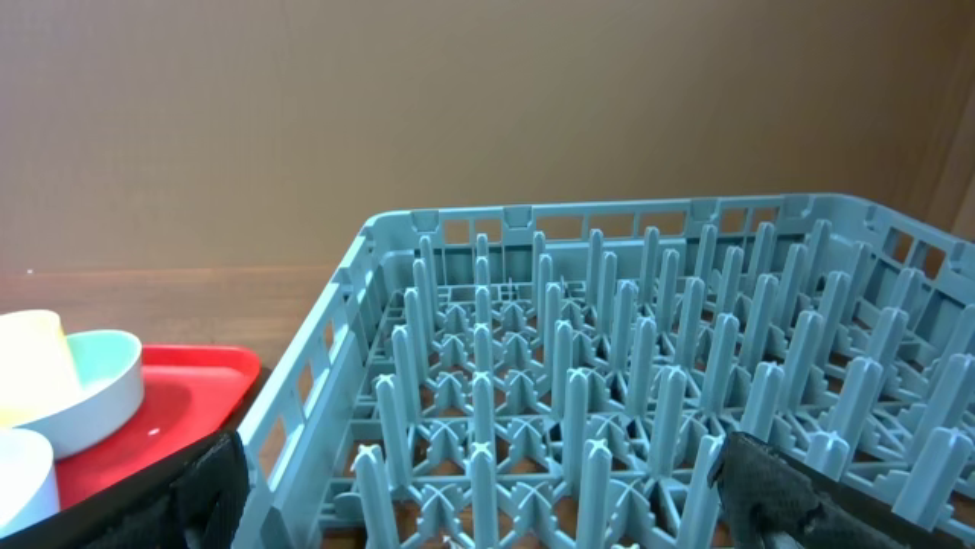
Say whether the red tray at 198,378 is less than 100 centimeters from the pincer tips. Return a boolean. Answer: true
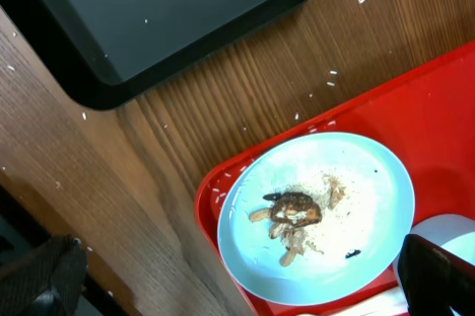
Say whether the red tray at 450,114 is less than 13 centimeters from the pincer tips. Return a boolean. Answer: false
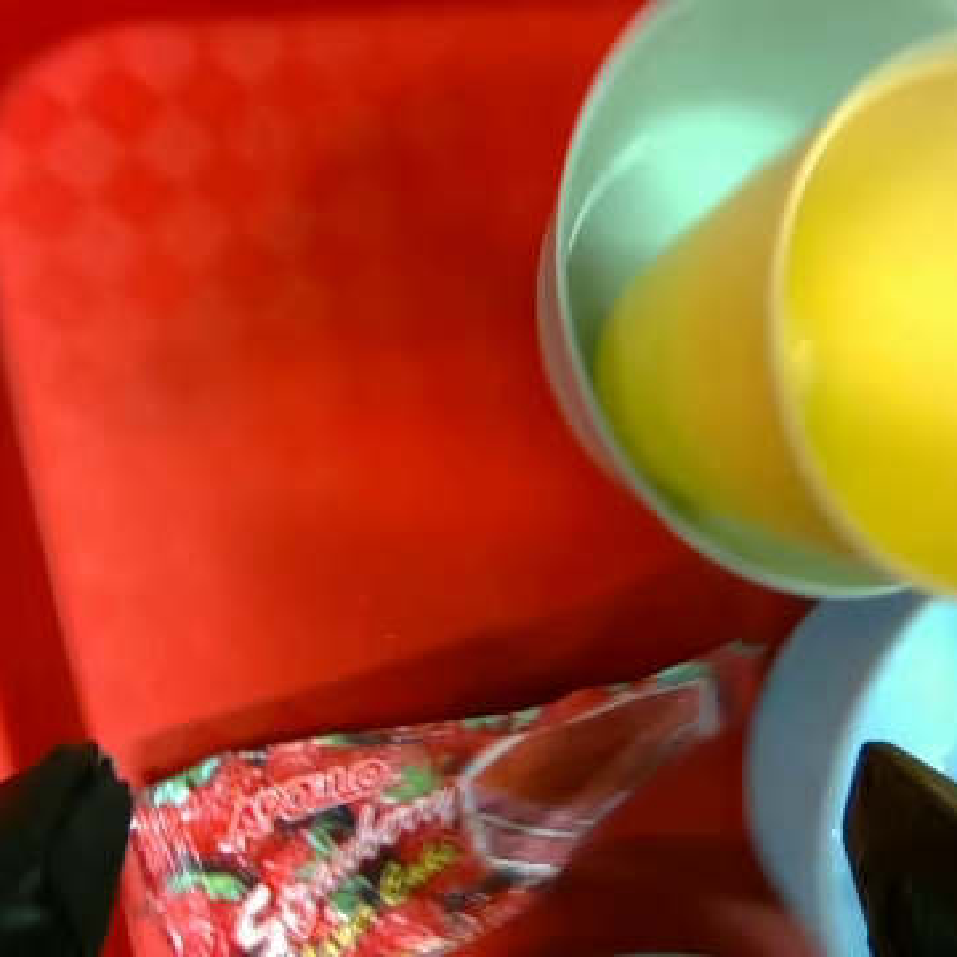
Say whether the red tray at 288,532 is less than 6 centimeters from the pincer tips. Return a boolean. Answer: false
